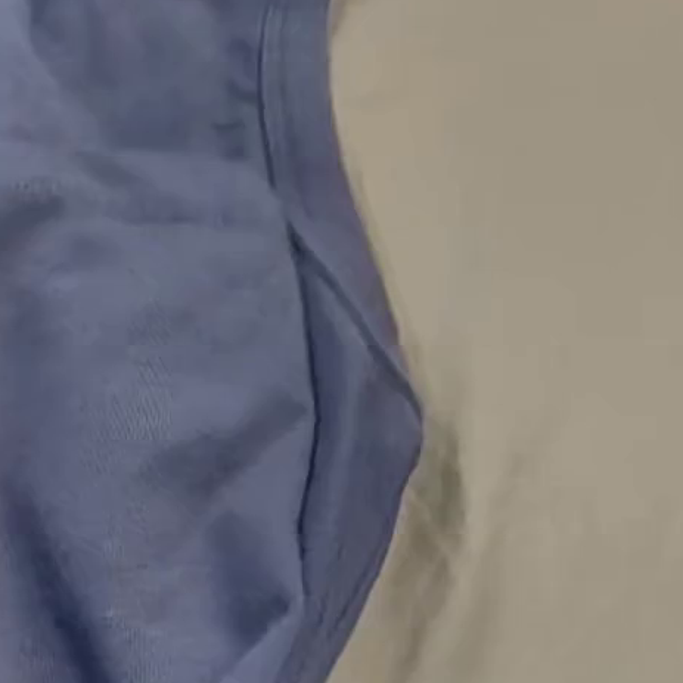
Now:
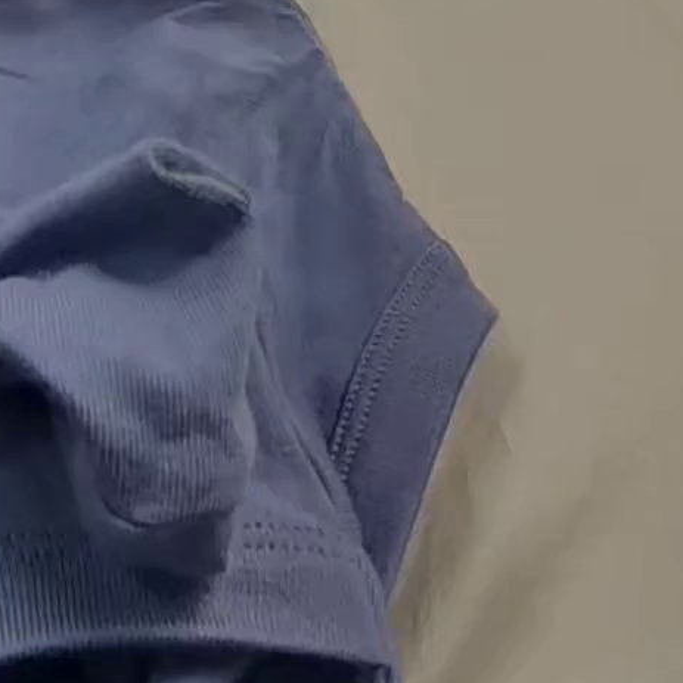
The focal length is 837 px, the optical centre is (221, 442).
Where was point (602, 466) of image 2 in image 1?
[436, 13]
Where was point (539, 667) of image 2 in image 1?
[401, 81]
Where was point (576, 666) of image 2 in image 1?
[422, 82]
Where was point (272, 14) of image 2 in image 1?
out of view
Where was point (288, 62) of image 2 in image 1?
out of view
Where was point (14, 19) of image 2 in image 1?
out of view
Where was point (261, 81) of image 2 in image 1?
out of view
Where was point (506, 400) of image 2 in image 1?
out of view
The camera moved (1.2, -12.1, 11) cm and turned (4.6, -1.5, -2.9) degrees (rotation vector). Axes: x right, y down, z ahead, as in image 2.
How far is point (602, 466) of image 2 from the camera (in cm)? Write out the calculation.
In image 1: (436, 13)
Lens distortion: too large to triangulate
Depth by eye ≈ 14.6 cm
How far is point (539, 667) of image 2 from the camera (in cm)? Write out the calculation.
In image 1: (401, 81)
Lens distortion: too large to triangulate
Depth by eye ≈ 12.6 cm
